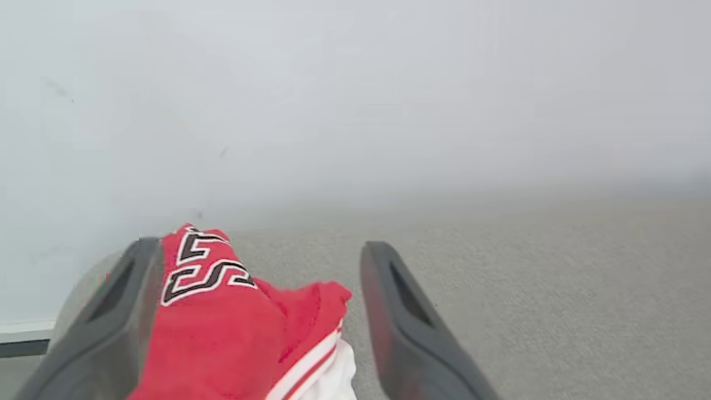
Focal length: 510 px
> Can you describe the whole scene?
A crumpled red piece of clothing with black and white markings and white stripes sits on a grey, textured surface, with some white fabric beside it. Dark grey gripper fingers reach in from the bottom of the view. Behind everything is a pale, mostly bare wall.
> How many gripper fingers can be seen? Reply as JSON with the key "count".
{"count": 2}
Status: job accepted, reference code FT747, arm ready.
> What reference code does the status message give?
The reference code is FT747.
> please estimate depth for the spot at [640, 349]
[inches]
16.0 inches
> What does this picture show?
A red garment with black and white markings lies on a grey surface, with gripper fingers in front of it.
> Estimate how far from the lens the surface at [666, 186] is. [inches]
27.2 inches
